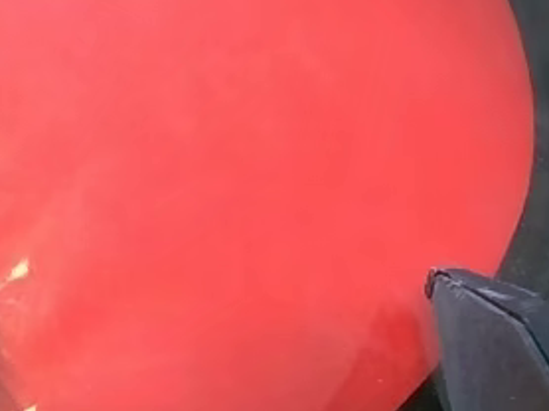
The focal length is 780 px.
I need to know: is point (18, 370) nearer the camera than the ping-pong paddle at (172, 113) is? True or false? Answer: true
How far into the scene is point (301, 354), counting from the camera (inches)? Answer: 5.0 in
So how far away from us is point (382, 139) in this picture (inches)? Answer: 5.8 in
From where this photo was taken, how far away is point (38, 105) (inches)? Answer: 5.0 in
